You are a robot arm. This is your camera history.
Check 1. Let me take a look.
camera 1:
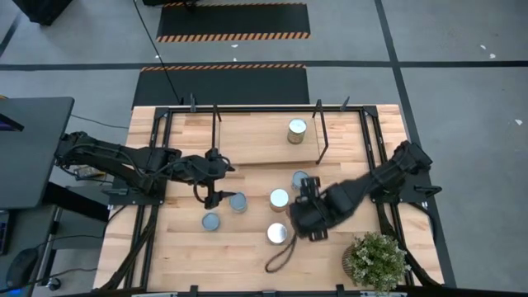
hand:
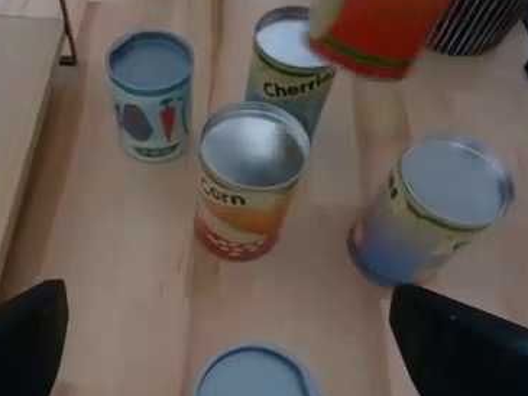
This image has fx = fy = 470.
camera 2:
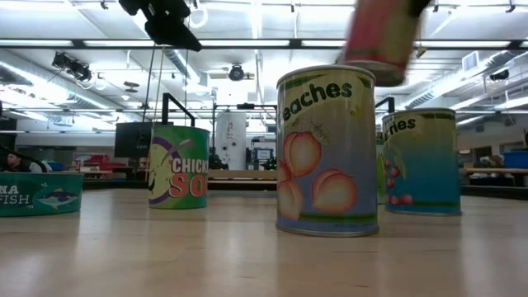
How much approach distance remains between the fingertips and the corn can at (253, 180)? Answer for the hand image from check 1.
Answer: 0.18 metres
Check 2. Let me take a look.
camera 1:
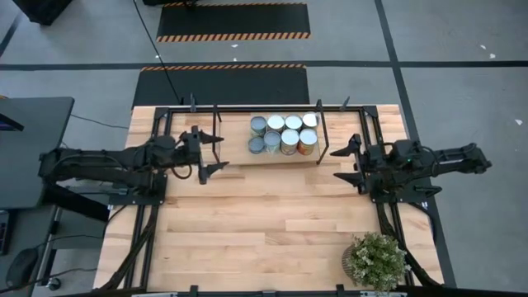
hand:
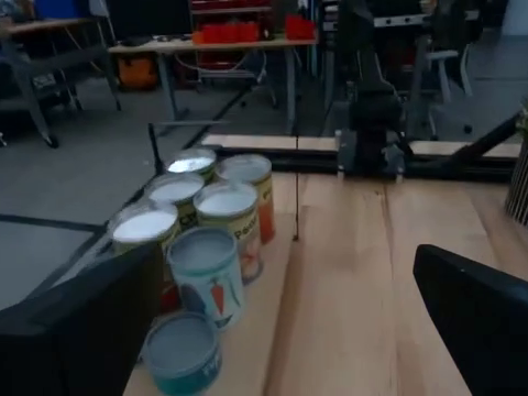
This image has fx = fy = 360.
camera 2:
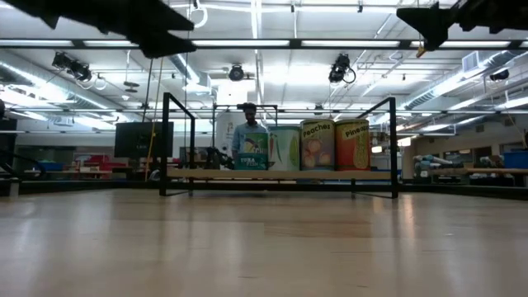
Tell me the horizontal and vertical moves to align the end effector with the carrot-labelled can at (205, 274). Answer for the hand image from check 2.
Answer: left by 0.06 metres and down by 0.11 metres
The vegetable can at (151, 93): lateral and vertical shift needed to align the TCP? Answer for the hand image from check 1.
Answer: left by 0.04 metres and up by 0.03 metres
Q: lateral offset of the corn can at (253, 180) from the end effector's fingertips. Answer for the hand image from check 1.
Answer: right by 0.02 metres
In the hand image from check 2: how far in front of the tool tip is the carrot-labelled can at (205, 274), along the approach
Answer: 0.17 metres
